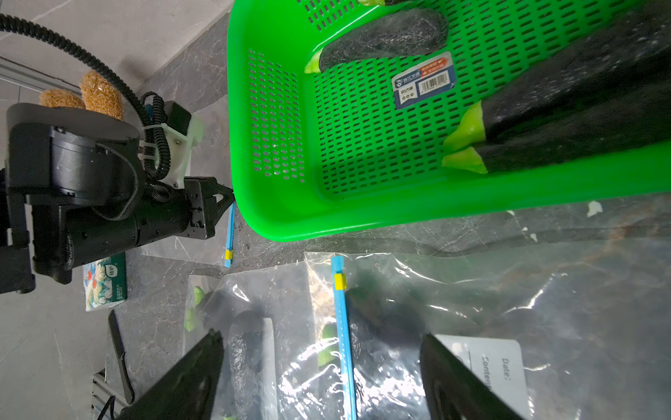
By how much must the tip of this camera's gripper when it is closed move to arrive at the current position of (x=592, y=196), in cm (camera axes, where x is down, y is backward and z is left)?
(-5.6, -0.8, -11.8)

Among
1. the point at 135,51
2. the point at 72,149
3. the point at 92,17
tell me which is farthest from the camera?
the point at 135,51

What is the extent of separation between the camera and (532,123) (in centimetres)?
17.0

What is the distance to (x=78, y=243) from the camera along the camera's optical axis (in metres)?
0.174

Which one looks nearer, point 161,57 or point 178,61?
point 178,61

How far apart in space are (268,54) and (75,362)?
2.845ft

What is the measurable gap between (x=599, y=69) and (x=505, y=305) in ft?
0.521

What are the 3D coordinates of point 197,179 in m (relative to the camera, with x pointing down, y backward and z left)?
(-0.032, -0.257, 0.138)

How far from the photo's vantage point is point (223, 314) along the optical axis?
0.367 meters

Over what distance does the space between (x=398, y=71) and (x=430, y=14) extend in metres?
0.049

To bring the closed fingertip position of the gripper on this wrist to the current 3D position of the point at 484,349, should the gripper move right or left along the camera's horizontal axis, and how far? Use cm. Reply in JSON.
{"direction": "right", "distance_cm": 11.2}

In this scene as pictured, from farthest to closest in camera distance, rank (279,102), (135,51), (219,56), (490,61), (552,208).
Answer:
(135,51) → (219,56) → (279,102) → (490,61) → (552,208)

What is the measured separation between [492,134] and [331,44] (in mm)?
183

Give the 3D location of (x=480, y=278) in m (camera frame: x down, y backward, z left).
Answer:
(0.053, -0.198, -0.133)

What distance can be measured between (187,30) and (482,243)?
25.01 inches

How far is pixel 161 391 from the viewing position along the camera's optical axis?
6.1 cm

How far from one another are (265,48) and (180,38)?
39.0 centimetres

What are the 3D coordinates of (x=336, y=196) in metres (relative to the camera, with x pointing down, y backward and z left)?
(-0.015, -0.272, -0.015)

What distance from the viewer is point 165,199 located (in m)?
0.238

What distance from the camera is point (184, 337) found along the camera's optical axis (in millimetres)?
422

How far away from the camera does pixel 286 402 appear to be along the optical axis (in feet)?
0.964

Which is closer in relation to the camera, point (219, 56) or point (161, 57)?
point (219, 56)

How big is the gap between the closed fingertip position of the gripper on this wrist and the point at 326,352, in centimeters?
16.5

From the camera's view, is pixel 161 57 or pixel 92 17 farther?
pixel 161 57

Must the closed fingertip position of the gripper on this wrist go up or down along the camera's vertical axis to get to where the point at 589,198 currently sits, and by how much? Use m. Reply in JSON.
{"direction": "up", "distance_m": 0.056}

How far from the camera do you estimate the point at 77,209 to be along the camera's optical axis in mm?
171

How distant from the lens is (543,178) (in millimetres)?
113
